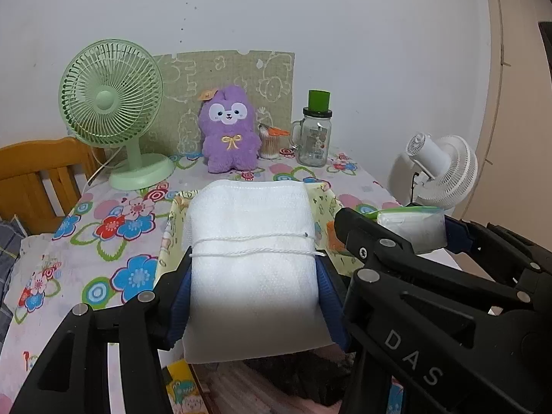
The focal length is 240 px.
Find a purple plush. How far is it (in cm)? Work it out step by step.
Pixel: (232, 143)
Endpoints: (202, 132), (253, 126)
Apparent size = sqrt((253 - 202)**2 + (132 - 126)**2) = 51 px
True size ~ 12.2 cm
Distance from the camera = focal length * true size / apparent size = 240 * 12.2 / 51 = 57.4 cm
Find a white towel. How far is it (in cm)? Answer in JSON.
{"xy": [256, 304], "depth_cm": 8.7}
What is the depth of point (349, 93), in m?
0.64
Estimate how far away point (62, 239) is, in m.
0.32
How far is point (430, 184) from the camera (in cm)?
65.1
